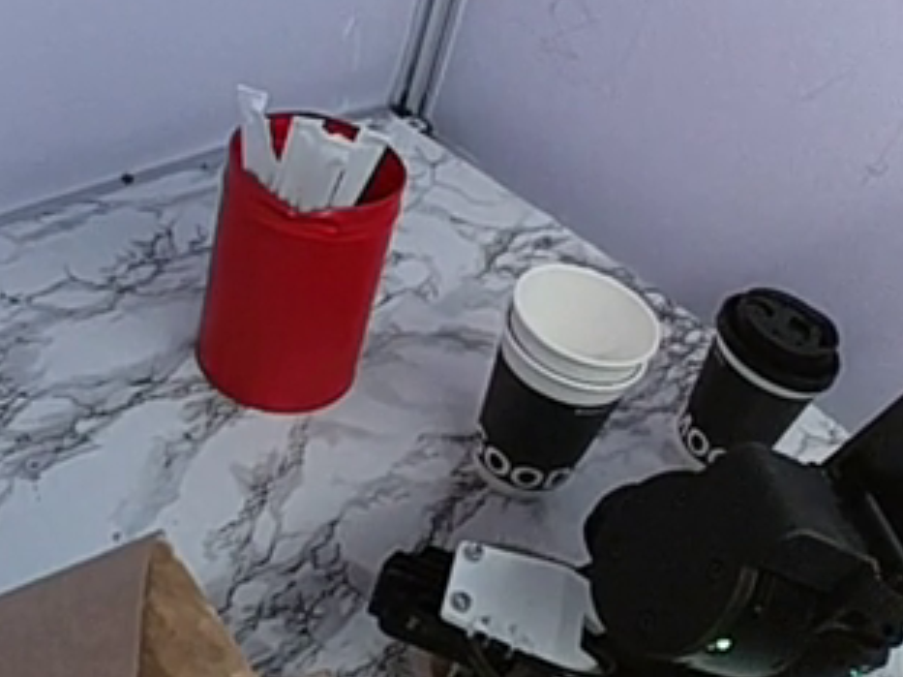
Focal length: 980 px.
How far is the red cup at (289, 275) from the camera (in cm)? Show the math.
True span ≈ 9.6 cm
Opposite edges: (213, 263), (377, 289)
Apparent span = √((377 − 213)² + (289 − 263)²) = 166 px
Distance from the camera = focal length × true span ÷ apparent span = 980 × 9.6 ÷ 166 = 56.7 cm
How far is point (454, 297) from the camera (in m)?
0.736
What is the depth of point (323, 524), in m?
0.547
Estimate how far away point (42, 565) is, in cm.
49.0
